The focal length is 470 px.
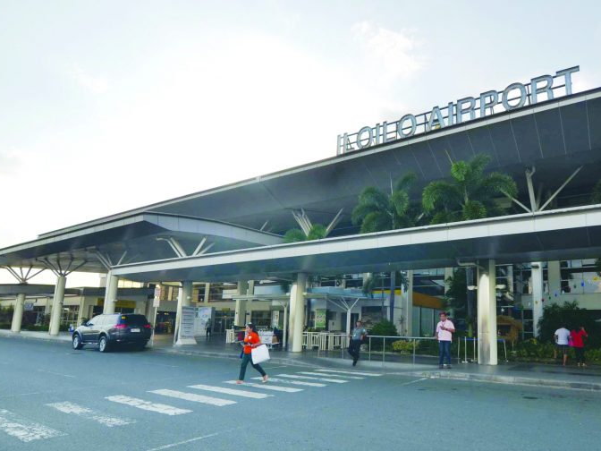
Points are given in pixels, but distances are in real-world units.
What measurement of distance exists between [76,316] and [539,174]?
198 ft

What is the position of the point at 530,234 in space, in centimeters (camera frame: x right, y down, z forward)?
(720, 27, 1471)

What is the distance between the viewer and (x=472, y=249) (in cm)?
1702

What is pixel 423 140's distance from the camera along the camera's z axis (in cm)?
2732

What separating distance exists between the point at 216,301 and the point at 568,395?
51.1 meters

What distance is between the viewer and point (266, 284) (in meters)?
46.5

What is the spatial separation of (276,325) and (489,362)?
17.5 m

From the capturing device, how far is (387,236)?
17.2 m

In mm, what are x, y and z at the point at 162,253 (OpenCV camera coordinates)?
(-11107, 2265, 38054)

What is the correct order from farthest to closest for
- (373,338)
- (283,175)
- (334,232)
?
(334,232) → (283,175) → (373,338)

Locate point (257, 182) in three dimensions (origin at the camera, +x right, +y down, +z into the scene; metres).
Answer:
(-3.20, -3.13, 34.84)

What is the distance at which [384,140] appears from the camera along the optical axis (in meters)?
32.0

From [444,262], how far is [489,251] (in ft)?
8.64

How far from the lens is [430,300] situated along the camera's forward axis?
139 ft

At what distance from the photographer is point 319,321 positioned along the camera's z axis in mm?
26571

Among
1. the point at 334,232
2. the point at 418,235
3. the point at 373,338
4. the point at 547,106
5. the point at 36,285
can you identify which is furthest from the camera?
the point at 36,285

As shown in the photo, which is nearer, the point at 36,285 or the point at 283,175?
the point at 283,175

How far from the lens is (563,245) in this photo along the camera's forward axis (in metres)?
15.7

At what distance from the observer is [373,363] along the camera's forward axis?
1862 centimetres

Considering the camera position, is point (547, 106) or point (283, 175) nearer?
point (547, 106)

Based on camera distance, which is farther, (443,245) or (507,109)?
(507,109)

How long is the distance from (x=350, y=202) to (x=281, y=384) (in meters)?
23.0

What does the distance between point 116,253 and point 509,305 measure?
108 ft
